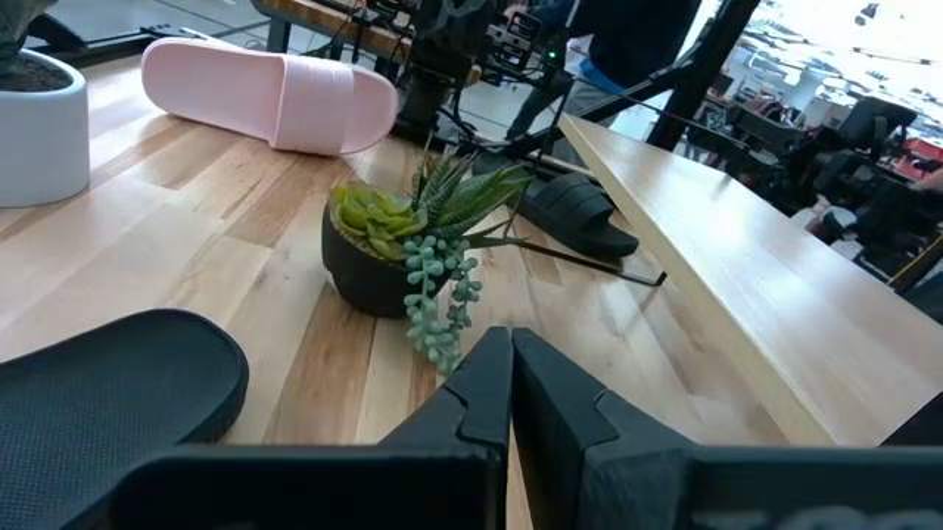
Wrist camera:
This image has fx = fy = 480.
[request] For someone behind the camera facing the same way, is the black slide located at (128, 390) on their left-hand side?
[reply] yes
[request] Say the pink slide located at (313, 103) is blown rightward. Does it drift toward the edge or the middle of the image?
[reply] the middle
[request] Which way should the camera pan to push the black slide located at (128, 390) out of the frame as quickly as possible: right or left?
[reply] right
